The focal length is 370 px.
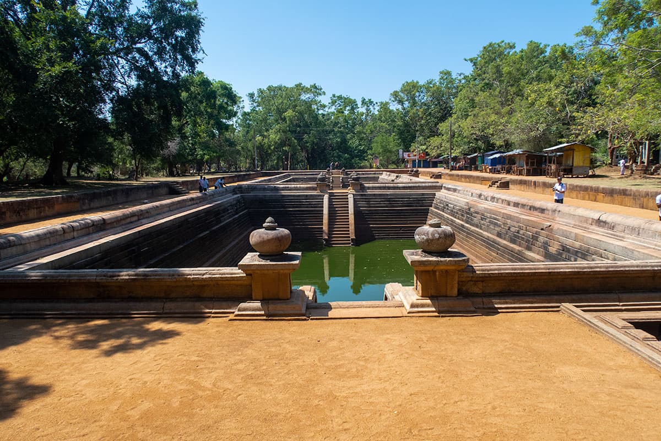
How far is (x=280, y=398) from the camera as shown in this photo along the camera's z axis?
281 centimetres

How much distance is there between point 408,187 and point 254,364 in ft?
55.6

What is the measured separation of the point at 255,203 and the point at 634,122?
16431 millimetres

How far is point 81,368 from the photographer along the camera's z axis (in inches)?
128

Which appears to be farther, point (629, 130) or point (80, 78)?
point (629, 130)

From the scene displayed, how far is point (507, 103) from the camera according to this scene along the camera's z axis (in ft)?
118

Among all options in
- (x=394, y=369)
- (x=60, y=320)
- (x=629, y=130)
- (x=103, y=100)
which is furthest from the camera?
(x=629, y=130)

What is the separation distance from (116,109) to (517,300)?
1839 cm

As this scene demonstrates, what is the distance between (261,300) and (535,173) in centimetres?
2584

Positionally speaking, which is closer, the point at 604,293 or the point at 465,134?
the point at 604,293

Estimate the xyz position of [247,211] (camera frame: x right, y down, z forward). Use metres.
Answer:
(-3.98, -0.41, 18.02)

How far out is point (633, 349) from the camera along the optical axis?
3385mm

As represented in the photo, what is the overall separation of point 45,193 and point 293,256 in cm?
1382

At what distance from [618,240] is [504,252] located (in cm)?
399

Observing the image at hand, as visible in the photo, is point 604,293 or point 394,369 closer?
point 394,369

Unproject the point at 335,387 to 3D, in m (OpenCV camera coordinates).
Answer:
(0.04, 1.32, 2.96)

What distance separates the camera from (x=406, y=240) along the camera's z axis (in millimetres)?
16766

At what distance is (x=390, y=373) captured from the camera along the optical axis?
10.3ft

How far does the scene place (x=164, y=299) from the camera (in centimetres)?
450

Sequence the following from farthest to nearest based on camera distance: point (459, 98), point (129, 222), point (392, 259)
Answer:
point (459, 98), point (392, 259), point (129, 222)

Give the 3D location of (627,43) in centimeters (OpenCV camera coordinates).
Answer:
(1127, -671, 1424)

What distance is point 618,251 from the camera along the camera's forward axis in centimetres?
645

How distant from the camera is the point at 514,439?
2342 mm
